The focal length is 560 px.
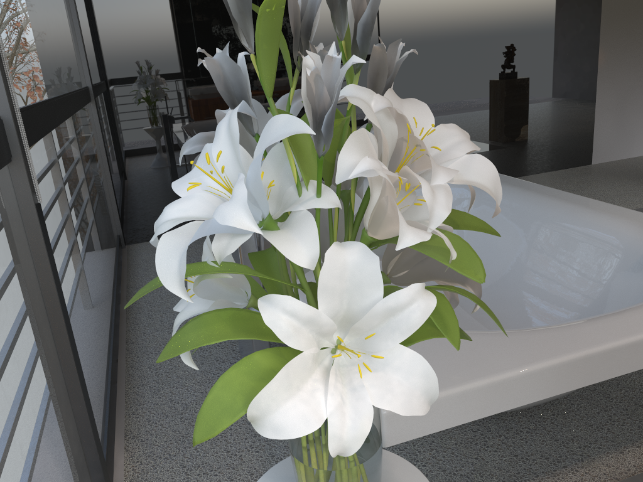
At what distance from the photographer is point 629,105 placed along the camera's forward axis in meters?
4.93

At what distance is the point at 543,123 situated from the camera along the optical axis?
470 centimetres

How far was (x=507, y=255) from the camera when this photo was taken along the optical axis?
2.39m

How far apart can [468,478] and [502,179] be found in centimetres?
153

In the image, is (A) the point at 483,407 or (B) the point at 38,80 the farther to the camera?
(B) the point at 38,80

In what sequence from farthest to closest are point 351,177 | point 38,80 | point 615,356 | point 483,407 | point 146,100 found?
point 38,80 → point 146,100 → point 615,356 → point 483,407 → point 351,177

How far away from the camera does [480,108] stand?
14.7 ft

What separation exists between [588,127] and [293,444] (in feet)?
16.0

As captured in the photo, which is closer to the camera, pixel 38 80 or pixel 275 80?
pixel 275 80

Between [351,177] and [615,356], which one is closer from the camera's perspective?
[351,177]

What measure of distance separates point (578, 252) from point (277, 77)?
8.27 ft

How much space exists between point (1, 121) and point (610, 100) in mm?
4981

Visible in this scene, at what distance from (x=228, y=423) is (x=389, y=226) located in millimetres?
256

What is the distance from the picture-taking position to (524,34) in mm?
4416

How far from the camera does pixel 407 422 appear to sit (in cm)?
106

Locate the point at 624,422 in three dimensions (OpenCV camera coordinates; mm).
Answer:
(921, 570, 1693)

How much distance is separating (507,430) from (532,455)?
120 millimetres

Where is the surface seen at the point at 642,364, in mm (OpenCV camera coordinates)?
(705, 285, 1224)

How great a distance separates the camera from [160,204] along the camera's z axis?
388 cm

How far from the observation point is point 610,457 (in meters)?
1.56

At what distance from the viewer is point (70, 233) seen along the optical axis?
8.79 ft

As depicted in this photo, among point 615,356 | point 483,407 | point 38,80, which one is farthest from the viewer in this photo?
point 38,80

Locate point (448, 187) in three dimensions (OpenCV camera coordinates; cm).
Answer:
(14, -5, 60)
